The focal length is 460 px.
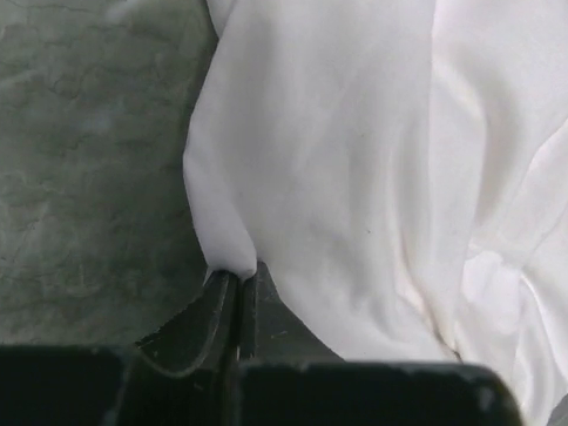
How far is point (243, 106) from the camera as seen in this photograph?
132 millimetres

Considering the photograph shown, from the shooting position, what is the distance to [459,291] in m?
0.175

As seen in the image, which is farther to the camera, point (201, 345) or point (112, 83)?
point (112, 83)

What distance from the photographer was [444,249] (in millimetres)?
163

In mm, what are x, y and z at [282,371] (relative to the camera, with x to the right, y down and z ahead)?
(0, 11, 33)

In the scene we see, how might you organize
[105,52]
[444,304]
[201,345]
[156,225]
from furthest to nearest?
[444,304] → [156,225] → [105,52] → [201,345]

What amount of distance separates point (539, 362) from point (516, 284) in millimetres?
47

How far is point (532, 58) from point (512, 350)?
0.438 feet

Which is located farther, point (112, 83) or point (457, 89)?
point (457, 89)

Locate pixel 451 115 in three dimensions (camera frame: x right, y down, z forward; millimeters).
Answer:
(54, -32, 151)

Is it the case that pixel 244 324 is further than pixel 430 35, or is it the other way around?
pixel 430 35

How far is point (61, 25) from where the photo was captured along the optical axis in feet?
0.359

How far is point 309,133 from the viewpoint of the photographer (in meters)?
0.137

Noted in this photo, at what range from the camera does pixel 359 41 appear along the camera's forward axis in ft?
0.428

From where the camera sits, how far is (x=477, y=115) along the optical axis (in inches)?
6.05

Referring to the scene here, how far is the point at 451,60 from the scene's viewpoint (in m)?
0.145

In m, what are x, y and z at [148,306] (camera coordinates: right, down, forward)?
(-0.043, 0.030, 0.144)

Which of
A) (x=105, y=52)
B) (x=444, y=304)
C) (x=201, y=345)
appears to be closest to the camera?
(x=201, y=345)

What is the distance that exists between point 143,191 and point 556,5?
139 mm

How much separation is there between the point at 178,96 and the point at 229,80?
0.049 ft

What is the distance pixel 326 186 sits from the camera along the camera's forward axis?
14.4cm

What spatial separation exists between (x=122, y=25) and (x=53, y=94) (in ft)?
0.082

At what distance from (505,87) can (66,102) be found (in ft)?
0.430
